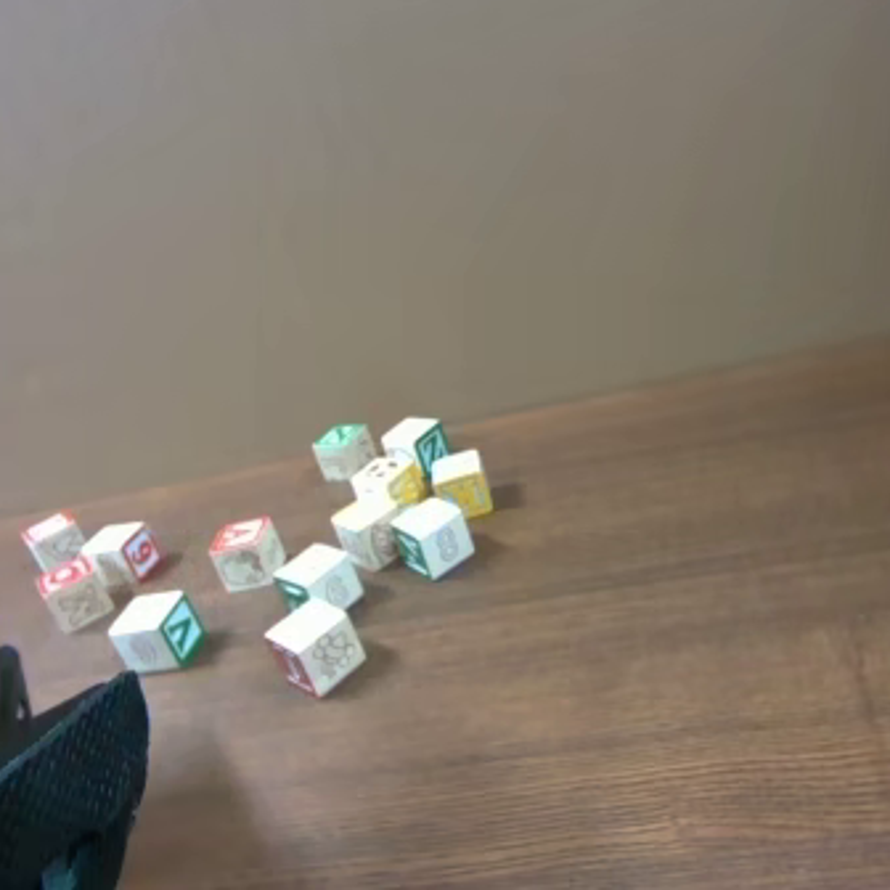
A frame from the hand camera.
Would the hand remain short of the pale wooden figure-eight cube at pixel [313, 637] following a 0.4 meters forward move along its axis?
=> no
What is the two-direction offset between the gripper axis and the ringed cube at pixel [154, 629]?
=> 21.0 centimeters left / 21.2 centimeters down
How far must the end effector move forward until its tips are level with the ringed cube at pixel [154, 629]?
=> approximately 27.8 centimeters
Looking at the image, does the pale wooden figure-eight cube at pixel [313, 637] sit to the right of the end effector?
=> no
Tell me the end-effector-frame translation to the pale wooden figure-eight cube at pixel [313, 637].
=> 11.6 centimeters left / 18.8 centimeters down / 24.5 centimeters forward
